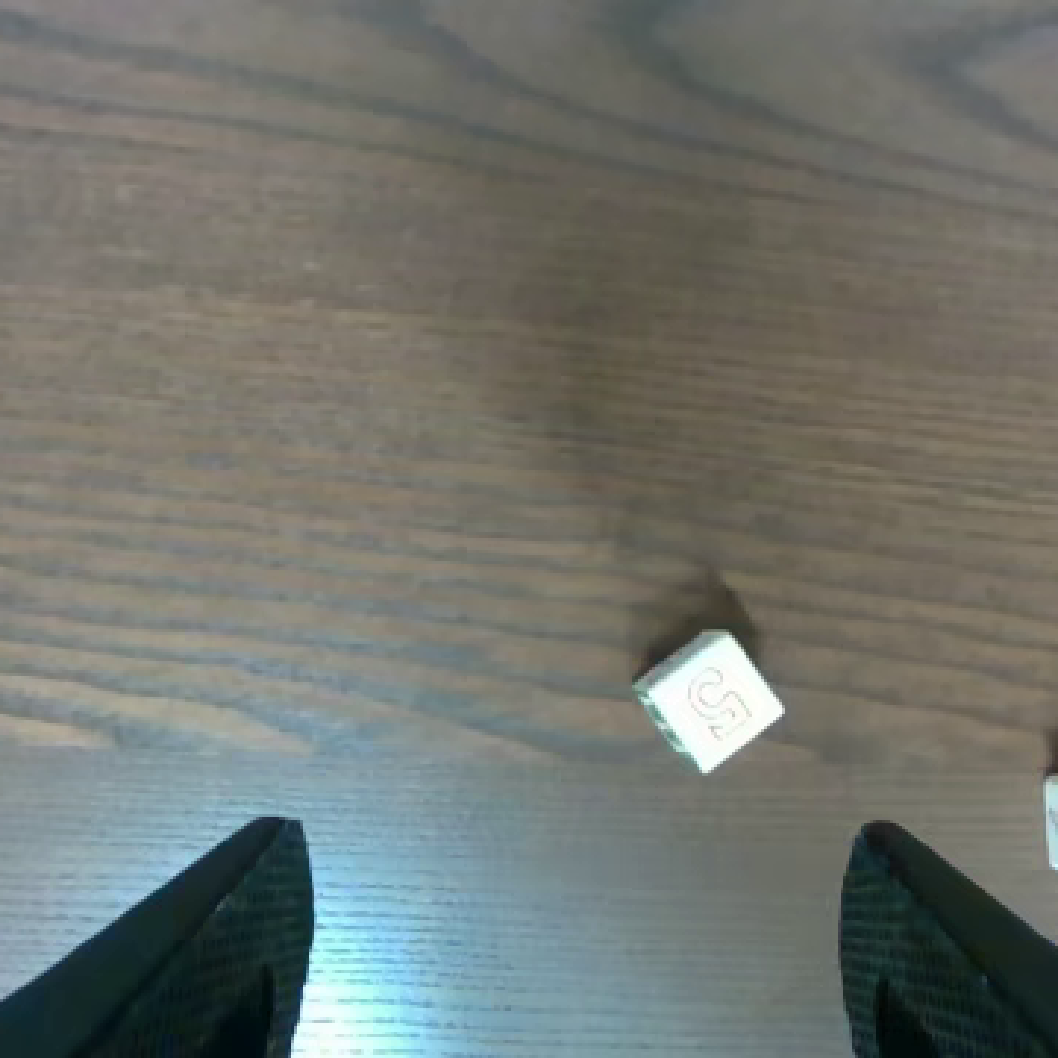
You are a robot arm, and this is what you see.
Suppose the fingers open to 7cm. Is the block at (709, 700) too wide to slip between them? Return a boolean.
False
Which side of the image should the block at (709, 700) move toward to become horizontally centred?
Left
